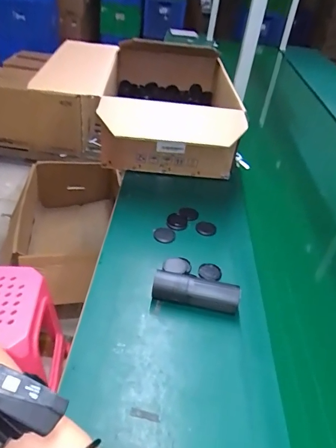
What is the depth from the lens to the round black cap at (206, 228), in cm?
90.1
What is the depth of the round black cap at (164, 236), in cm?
86.8
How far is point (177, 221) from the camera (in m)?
0.898
